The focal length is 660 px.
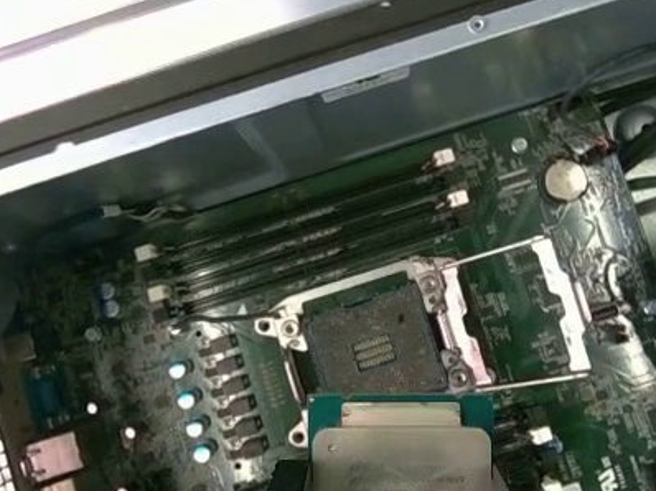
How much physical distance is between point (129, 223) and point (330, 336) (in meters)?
0.109

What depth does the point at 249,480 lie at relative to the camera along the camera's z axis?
12.39 inches

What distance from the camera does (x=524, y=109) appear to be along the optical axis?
1.042 ft

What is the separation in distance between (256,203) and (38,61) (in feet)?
0.495

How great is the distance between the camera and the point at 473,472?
0.153m

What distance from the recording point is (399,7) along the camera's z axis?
173mm

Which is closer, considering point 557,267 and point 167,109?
point 167,109

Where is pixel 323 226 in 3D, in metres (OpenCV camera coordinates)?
(-0.002, -0.009, 0.320)

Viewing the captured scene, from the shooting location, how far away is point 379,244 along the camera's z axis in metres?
0.317

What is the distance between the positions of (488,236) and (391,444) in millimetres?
179

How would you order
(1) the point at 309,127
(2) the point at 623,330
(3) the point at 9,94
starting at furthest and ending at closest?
(3) the point at 9,94 → (2) the point at 623,330 → (1) the point at 309,127

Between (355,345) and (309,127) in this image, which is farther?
(355,345)

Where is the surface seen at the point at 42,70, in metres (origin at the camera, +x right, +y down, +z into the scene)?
(-0.155, -0.096, 0.361)

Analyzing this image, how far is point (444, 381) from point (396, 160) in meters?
0.108

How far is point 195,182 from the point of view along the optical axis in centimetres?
28.9

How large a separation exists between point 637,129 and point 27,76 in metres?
0.326

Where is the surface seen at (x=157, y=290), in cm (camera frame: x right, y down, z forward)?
(-7.8, 2.1, 30.6)

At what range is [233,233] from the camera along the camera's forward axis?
32.3 cm

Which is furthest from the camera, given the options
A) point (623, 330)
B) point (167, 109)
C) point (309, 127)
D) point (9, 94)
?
point (9, 94)

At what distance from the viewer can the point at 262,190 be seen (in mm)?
324

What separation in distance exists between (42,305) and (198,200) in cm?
9.3

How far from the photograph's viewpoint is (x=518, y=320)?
0.312 m

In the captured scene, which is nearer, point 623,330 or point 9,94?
point 623,330
